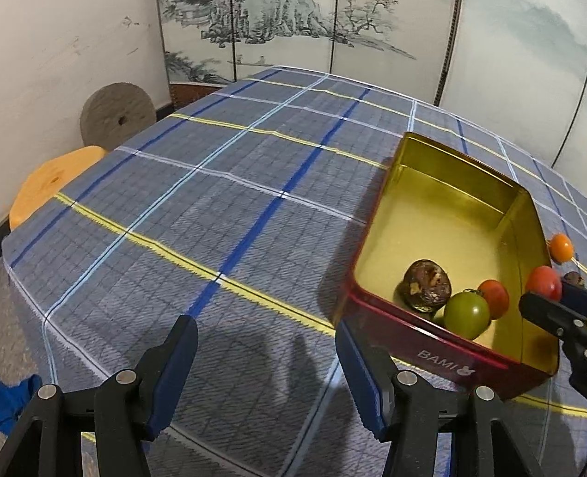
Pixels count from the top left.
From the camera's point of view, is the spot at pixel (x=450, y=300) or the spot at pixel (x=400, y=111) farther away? spot at pixel (x=400, y=111)
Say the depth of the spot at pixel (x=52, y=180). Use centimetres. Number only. 52.1
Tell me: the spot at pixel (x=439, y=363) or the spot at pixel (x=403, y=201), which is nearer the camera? spot at pixel (x=439, y=363)
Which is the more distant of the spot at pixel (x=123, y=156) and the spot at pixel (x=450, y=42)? spot at pixel (x=450, y=42)
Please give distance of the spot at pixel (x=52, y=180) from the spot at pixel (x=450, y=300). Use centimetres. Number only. 82.5
